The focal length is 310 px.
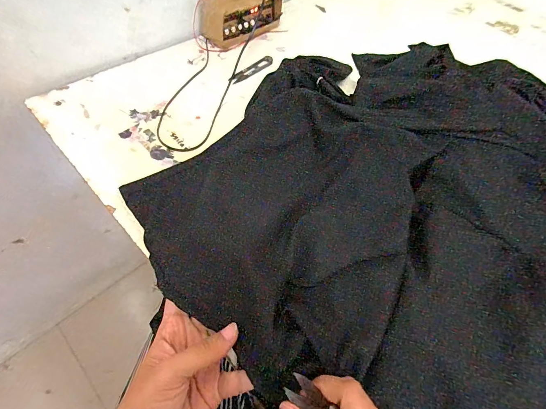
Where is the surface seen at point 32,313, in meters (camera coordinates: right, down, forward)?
(-0.727, 0.329, 0.918)

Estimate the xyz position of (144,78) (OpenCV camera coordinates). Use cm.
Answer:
(-24.4, -24.0, 56.3)

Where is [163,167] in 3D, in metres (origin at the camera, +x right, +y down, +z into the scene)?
(-0.170, -0.059, 0.468)

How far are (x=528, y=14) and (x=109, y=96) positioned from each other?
1.093 meters

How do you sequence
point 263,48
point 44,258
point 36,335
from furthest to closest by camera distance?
point 36,335 > point 44,258 > point 263,48

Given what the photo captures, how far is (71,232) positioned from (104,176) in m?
0.517

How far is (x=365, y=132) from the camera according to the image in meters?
0.464

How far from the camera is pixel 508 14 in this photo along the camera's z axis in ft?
2.769

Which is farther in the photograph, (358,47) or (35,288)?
(35,288)

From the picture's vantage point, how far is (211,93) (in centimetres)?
56.3

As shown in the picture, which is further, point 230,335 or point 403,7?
point 403,7

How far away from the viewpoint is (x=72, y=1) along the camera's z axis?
1.603 feet

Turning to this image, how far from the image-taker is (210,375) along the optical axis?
0.820ft

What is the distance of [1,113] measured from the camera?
1.751 feet

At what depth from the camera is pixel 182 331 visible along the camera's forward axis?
257 mm

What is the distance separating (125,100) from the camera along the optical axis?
0.528 metres

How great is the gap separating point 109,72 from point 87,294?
76.2 centimetres

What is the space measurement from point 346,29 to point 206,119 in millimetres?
457

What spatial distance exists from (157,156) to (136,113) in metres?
0.107

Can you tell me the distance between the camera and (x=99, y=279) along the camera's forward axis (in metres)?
1.001

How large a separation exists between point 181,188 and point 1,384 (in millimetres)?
1054

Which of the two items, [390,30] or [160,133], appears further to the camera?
[390,30]

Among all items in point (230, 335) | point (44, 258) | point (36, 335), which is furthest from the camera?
point (36, 335)
